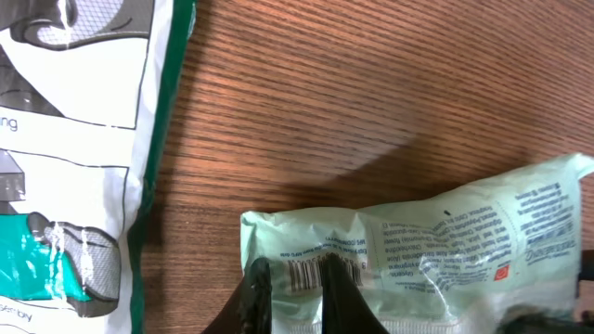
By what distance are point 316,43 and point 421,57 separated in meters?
0.042

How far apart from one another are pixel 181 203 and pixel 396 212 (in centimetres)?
7.2

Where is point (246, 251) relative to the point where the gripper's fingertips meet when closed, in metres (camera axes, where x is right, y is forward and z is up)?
(-0.016, 0.001, 0.007)

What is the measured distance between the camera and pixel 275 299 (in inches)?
3.52

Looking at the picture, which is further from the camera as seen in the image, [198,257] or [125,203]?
[198,257]

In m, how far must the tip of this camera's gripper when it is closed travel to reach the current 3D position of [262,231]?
0.017

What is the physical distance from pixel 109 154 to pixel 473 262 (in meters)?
0.109

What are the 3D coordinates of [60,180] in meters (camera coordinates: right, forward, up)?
(-0.054, 0.068, -0.003)

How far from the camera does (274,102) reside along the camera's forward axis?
0.097 meters

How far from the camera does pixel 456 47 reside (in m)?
0.114

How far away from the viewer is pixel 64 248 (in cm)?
7.1

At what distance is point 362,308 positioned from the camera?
66 mm

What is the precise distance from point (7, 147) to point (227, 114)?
52 millimetres

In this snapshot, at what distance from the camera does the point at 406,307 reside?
98 millimetres

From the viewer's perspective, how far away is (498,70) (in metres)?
0.123

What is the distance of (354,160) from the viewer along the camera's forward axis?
11.1 cm

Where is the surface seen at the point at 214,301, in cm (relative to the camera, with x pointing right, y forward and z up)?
(-3.0, 10.6, -4.7)

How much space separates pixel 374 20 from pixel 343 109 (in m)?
0.031

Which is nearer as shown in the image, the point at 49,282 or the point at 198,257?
the point at 49,282

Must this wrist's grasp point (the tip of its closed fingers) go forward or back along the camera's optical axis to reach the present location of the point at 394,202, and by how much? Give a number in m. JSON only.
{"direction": "forward", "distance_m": 0.027}

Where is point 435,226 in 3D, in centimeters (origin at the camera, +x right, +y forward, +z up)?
(4.5, 9.9, -2.0)

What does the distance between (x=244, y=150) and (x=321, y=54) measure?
0.131 ft

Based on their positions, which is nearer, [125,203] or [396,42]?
[125,203]

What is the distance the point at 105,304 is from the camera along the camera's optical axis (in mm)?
77

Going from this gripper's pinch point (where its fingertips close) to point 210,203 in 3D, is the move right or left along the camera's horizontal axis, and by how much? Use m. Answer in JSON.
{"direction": "left", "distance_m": 0.028}
